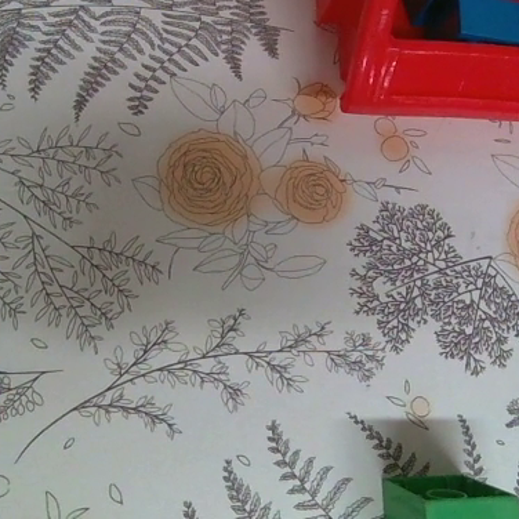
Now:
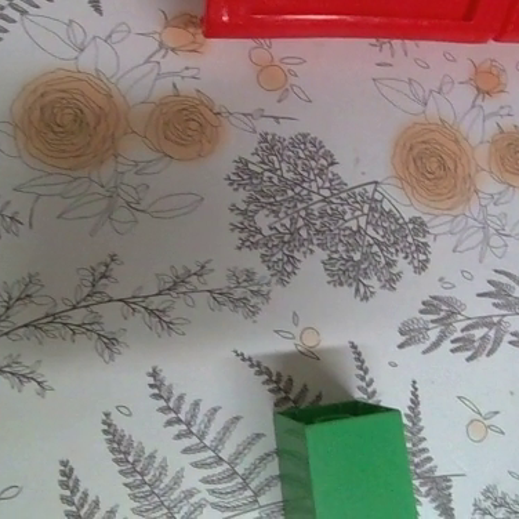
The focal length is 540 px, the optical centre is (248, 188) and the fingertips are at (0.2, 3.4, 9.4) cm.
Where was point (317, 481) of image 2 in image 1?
out of view
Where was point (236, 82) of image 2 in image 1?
[361, 150]
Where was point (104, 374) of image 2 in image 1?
[227, 423]
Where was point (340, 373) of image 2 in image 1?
[448, 446]
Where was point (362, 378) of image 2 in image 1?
[469, 454]
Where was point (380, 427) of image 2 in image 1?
[501, 512]
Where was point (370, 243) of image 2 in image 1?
[482, 318]
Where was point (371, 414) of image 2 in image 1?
[490, 497]
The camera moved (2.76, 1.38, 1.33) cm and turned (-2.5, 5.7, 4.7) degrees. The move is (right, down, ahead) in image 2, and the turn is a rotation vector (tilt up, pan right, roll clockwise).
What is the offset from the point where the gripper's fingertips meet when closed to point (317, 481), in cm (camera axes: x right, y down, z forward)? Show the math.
Same point in image 1: out of view, so can't triangulate
Depth ≈ 15.2 cm
Right of the camera = (x - centre x) · depth / focal length = (317 - 248) · 15.2 / 540 = 1.9 cm
Down from the camera = (y - centre y) · depth / focal length = (481 - 188) · 15.2 / 540 = 8.2 cm
Offset = (right, down, depth) - fingertips = (1.9, 8.2, 15.2) - (0.2, 3.4, 9.4) = (1.7, 4.8, 5.8) cm
Between the fingers? no
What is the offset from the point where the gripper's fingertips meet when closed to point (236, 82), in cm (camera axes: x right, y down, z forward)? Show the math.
Same point in image 1: (361, 150)
Lens distortion: small
With the camera's turn undone = (361, 150) rotated by (2.5, -5.7, -4.7) degrees = (302, 120)
Shift in x = 302 - 236 = 66 px
Pixels from centre = 302 - 248 = 54 px
Depth = (focal length · move right - pixels from centre · move ahead) / shift = (540 · 2.76 - 54 · 1.33) / 66 = (1490.4 - 71.82) / 66 = 1418.58 / 66 = 21.5 cm
Right of the camera = (x - centre x) · depth / focal length = (236 - 248) · 21.5 / 540 = -0.5 cm
Down from the camera = (y - centre y) · depth / focal length = (82 - 188) · 21.5 / 540 = -4.2 cm
Offset = (right, down, depth) - fingertips = (-0.5, -4.2, 21.5) - (0.2, 3.4, 9.4) = (-0.7, -7.6, 12.1) cm
Between the fingers? no
